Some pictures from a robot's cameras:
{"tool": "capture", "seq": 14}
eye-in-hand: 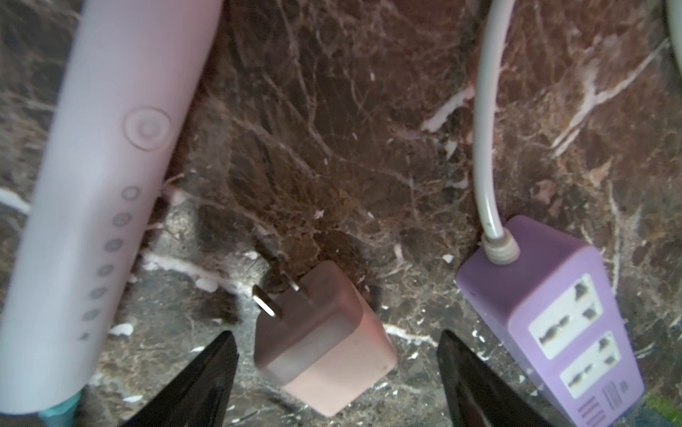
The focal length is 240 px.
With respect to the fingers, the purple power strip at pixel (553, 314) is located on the right.
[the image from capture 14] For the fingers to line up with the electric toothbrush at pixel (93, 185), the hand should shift six centimetres to the left.
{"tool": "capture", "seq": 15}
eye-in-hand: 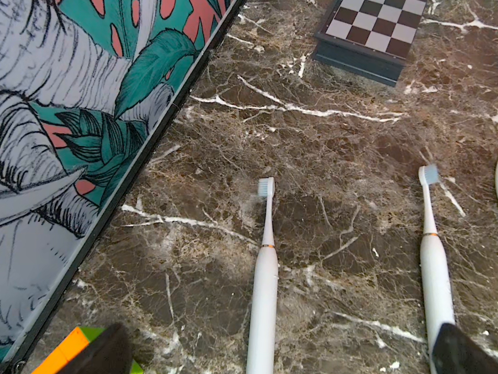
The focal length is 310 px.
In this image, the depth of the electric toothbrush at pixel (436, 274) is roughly thirty centimetres.
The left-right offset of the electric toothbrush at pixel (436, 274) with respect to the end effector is fifteen centimetres to the right.
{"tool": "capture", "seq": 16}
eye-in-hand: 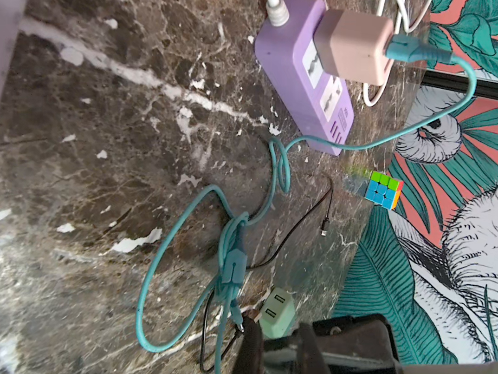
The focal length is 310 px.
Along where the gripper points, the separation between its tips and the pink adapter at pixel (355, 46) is fourteen centimetres.
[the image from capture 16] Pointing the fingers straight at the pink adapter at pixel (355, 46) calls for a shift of five centimetres to the right and six centimetres up.
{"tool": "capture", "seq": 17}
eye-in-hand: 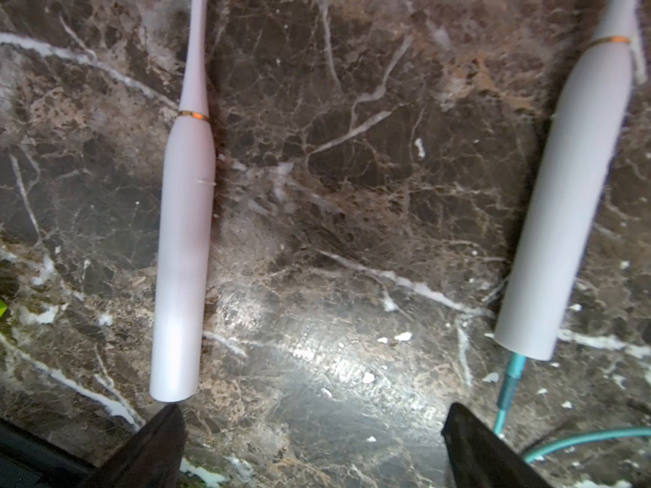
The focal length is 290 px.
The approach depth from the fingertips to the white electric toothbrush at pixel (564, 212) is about six centimetres.
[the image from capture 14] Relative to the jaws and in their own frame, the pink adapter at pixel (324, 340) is zero centimetres to the left, one centimetre up and one centimetre back.
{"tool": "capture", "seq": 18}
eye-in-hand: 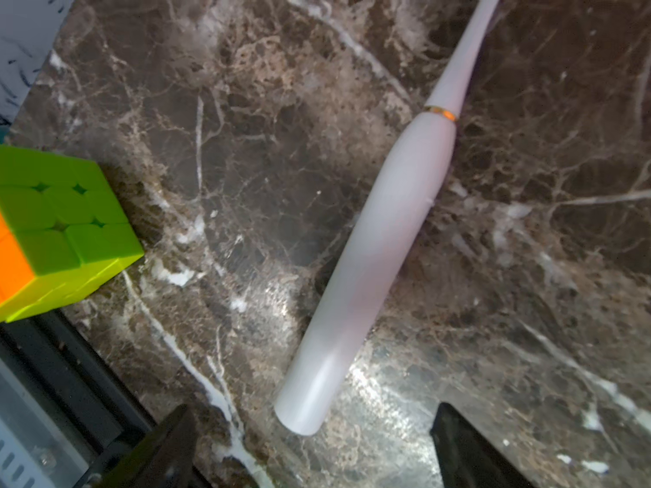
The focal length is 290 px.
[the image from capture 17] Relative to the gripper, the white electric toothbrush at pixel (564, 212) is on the right.
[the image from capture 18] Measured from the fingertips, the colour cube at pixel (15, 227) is thirteen centimetres away.
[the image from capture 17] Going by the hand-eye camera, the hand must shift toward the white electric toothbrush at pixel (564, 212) up.
